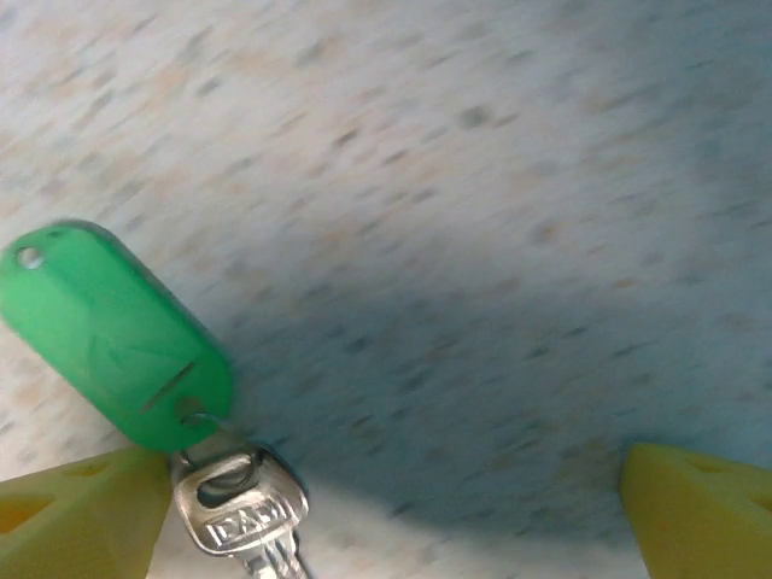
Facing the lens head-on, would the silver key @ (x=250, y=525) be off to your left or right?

Right

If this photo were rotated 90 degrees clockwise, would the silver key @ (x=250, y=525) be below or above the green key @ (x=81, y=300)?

Below

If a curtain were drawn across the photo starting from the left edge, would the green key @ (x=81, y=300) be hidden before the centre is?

Yes

